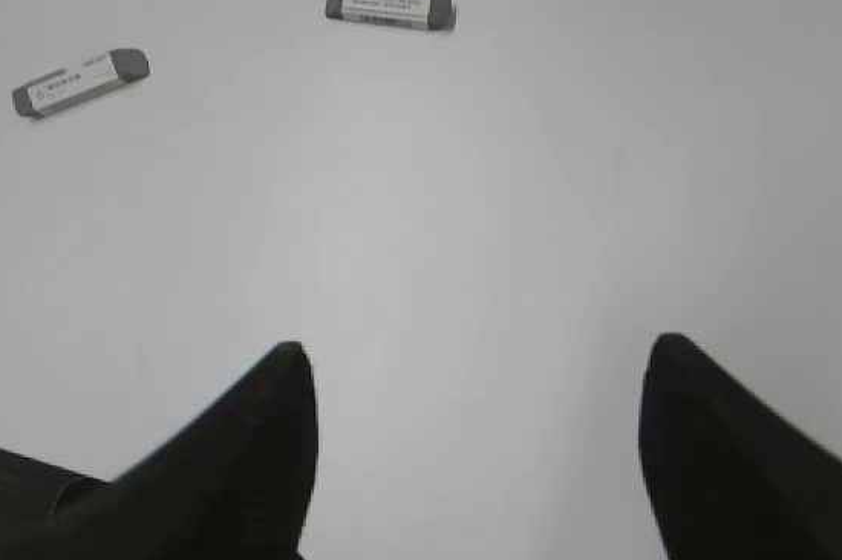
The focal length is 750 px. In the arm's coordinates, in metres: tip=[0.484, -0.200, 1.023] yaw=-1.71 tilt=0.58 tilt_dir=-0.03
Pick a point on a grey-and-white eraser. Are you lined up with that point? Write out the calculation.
Grey-and-white eraser: pixel (68, 86)
Going straight down, the gripper lands at: (507, 369)
Offset right in the picture ≈ -0.214 m
Offset up in the picture ≈ 0.141 m
Picture right, in the arm's axes = (cos(yaw), sin(yaw)) = (cos(-1.71), sin(-1.71)) = (-0.139, -0.990)
Picture up, in the arm's axes = (-sin(yaw), cos(yaw)) = (0.990, -0.139)
Move = offset right * picture right + offset up * picture up = -0.214 * (-0.139, -0.990) + 0.141 * (0.990, -0.139) = (0.169, 0.192) m
Goal = tip + move = (0.484, -0.200) + (0.169, 0.192) = (0.653, -0.008) m
Length of the move = sqrt(0.169^2 + 0.192^2) = 0.256 m
Lined up (within 0.02 m)? 0.256 >= 0.02, so no
